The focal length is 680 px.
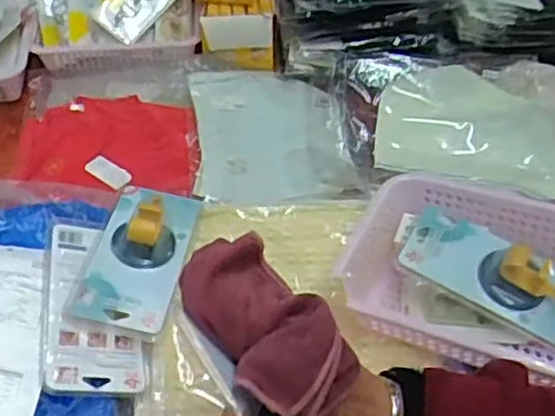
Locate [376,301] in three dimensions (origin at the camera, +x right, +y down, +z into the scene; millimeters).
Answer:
(114, 108, 794)

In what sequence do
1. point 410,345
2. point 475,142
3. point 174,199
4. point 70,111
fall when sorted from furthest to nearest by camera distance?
point 70,111 → point 475,142 → point 174,199 → point 410,345

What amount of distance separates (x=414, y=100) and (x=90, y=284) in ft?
1.899

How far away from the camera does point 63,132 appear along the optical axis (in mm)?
1116

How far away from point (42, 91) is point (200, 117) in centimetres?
30.3

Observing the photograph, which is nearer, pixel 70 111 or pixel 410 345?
pixel 410 345

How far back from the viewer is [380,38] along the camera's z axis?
3.631 ft

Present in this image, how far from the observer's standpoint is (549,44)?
3.613ft

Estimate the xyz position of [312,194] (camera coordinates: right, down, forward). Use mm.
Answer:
(48, -19, 933)

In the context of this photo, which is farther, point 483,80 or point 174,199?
point 483,80

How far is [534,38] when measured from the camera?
109.0 centimetres

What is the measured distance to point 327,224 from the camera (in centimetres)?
87.9

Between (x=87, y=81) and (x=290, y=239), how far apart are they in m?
0.548

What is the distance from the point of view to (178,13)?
1179 mm

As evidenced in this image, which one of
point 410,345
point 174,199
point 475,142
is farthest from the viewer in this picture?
point 475,142

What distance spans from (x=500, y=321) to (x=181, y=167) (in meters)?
0.500

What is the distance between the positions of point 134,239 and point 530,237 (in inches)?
17.79

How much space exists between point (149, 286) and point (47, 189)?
26.4 centimetres

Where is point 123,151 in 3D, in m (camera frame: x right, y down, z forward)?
(-0.239, -0.087, 1.054)

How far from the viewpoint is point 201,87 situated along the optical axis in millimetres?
1138

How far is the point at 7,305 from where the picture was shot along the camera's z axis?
2.433 ft

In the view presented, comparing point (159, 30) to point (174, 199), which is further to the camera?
point (159, 30)

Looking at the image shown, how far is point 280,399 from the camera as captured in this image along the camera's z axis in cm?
42.9
